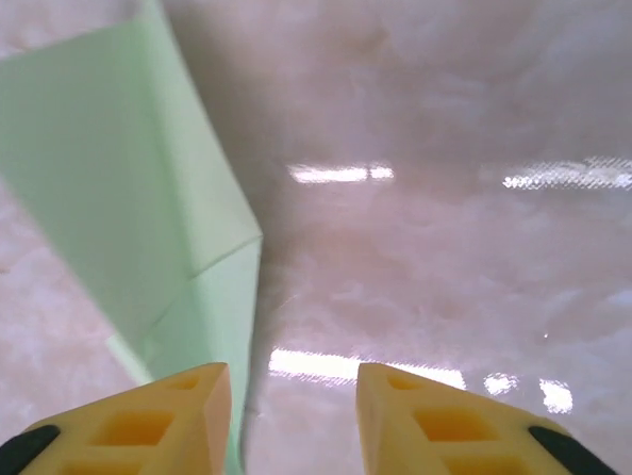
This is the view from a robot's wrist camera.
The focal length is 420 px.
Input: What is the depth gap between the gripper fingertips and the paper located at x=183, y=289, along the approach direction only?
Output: About 82 mm.
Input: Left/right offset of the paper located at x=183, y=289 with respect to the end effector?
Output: Left: 47 mm.
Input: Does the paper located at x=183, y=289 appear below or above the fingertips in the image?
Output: Above.
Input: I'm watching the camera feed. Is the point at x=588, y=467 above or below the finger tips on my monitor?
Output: Below.
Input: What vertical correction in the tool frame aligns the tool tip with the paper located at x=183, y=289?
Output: Down: 31 mm.
